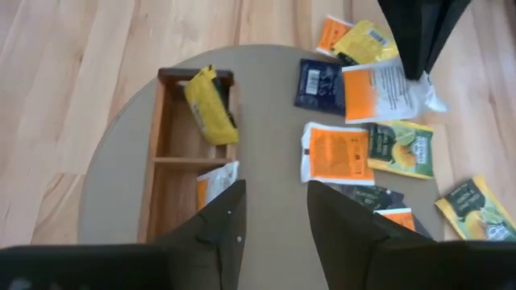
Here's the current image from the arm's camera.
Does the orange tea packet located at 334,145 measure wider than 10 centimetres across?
No

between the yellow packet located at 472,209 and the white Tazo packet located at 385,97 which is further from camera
yellow packet

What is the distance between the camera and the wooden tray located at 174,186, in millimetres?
261

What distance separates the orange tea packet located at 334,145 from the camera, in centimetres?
28.8

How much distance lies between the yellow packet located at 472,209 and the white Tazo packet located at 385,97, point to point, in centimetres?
17.8

